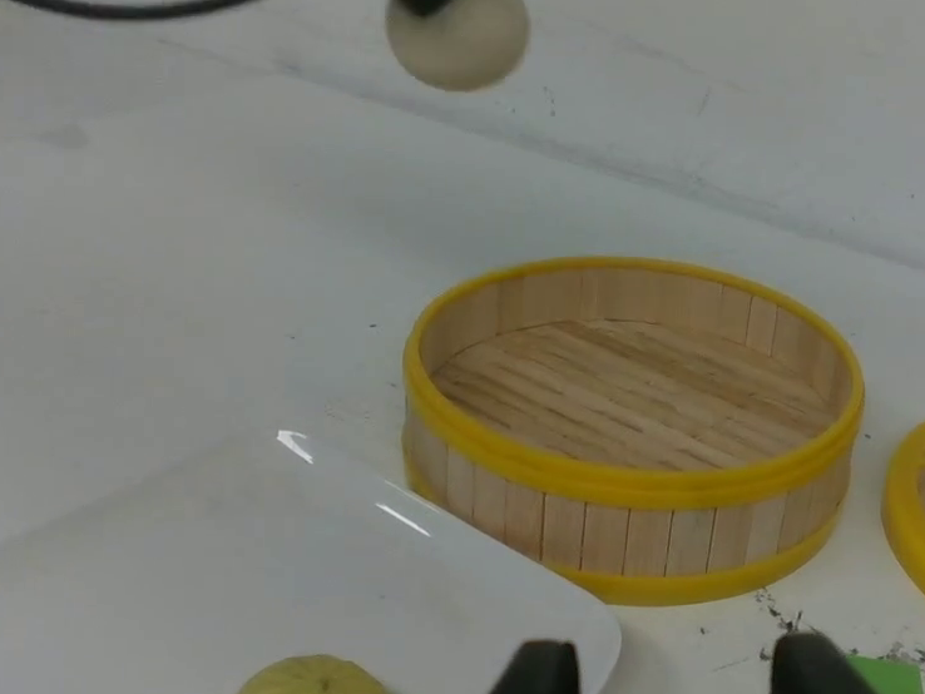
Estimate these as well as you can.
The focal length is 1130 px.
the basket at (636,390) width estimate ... 20.1 cm
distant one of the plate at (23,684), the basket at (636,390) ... The basket
